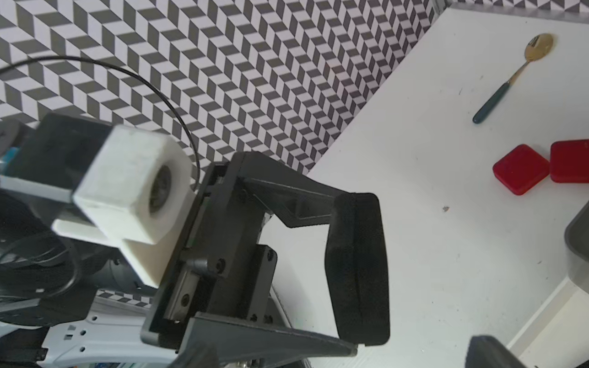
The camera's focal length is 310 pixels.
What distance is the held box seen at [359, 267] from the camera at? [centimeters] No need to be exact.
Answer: It's 14 cm away.
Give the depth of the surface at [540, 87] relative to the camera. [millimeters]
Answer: Around 459 mm.
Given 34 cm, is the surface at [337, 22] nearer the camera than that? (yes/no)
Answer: no
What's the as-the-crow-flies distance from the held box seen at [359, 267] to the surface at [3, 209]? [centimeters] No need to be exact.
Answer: About 18 cm, straight-line.
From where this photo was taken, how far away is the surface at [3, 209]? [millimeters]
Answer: That's 171 mm.
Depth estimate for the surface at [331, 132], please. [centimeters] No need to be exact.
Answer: 75 cm.
